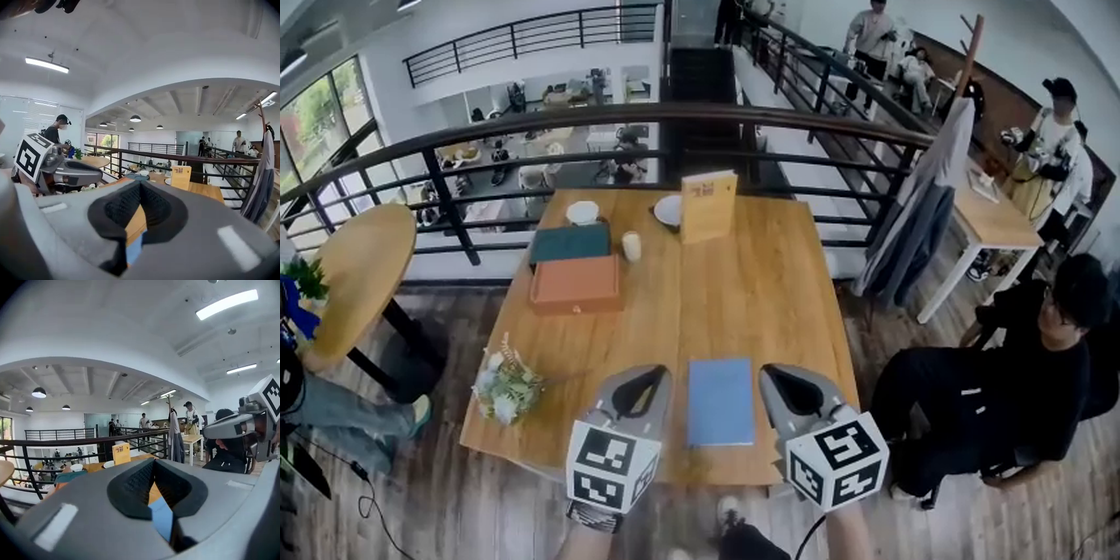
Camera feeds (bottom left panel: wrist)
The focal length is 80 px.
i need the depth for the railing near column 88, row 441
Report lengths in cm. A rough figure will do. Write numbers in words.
One hundred one centimetres
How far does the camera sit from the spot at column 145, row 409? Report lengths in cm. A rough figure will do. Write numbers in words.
Five hundred ninety centimetres
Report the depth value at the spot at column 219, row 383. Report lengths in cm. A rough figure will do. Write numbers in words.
Two hundred eighty-five centimetres
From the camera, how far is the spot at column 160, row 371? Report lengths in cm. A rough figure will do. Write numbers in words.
One hundred seventy-one centimetres
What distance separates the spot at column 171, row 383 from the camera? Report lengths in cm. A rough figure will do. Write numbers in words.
One hundred ninety-four centimetres
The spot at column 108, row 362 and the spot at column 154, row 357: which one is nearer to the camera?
The spot at column 108, row 362
